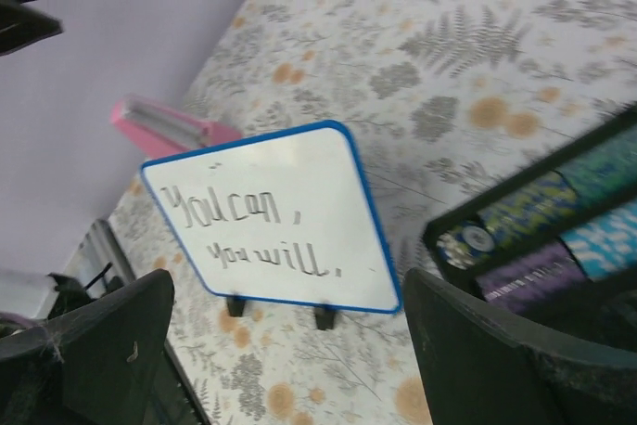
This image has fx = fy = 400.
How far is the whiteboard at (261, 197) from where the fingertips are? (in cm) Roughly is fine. 28
